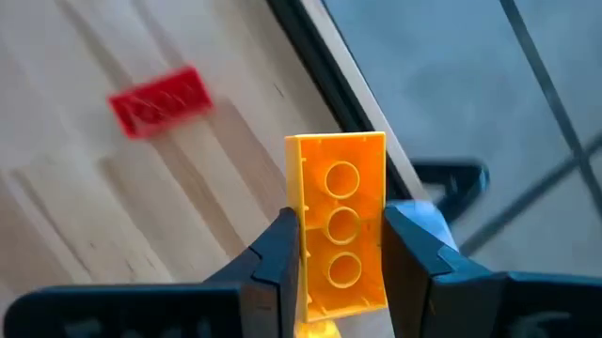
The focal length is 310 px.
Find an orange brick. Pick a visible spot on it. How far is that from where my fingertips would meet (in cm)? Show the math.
Where the fingertips would meet: pixel (336, 222), depth ≈ 10.9 cm
Orange brick: pixel (340, 221), depth ≈ 10.0 cm
Forward = object depth − fingertip depth = 10.0 − 10.9 = -0.9 cm
Right of the fingertips ≈ 0.0 cm
Down from the fingertips ≈ -0.2 cm
Total distance = √(forward² + right² + down²) = √((-0.9)² + 0.0² + (-0.2)²) = 0.9 cm
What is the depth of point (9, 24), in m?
0.218
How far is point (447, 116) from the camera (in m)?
1.336
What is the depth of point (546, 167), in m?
1.472
